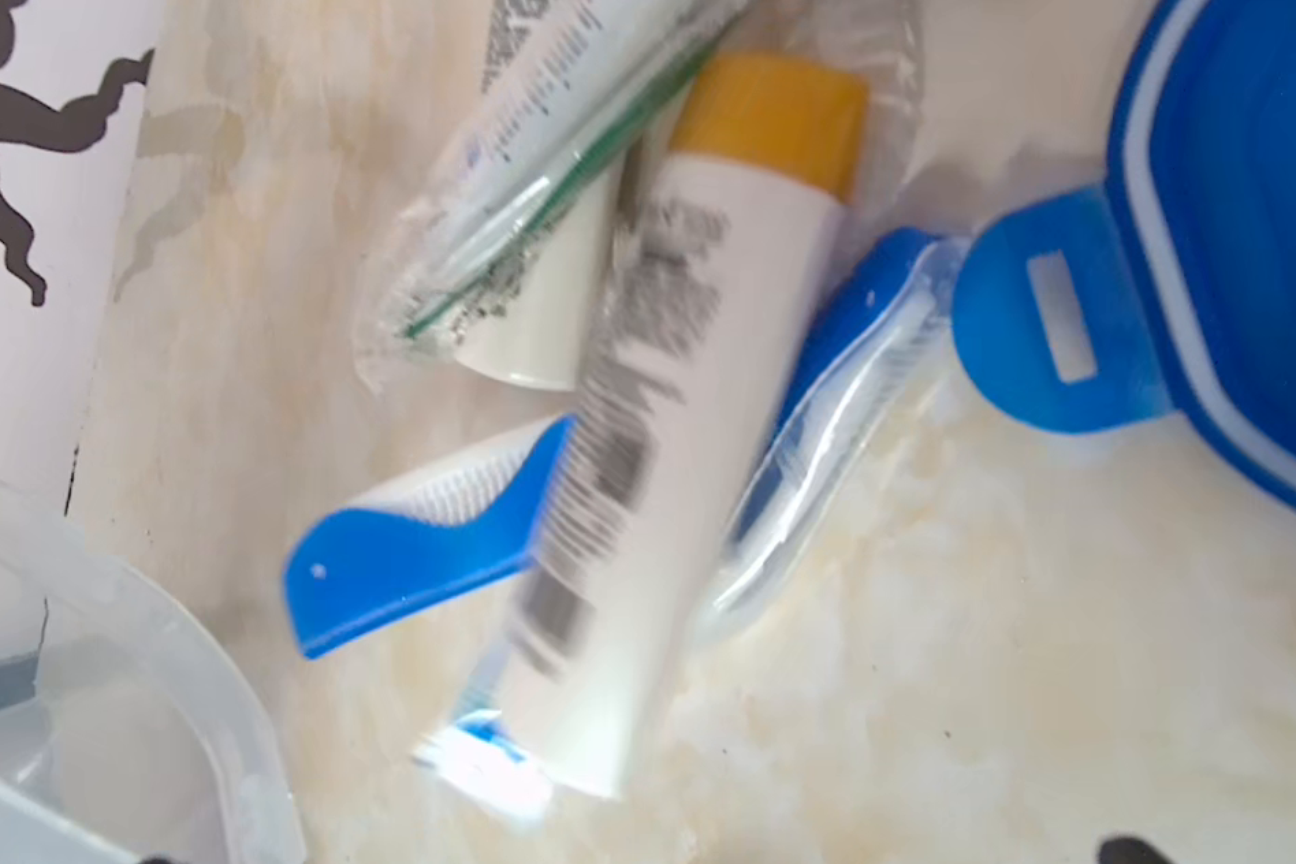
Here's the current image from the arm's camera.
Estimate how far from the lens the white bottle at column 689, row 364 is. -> It's roughly 16.5 cm from the lens.
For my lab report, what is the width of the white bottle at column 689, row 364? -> 3.8 cm, roughly.
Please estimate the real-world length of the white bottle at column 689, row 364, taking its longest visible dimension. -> I'd put the white bottle at column 689, row 364 at 12.9 cm.
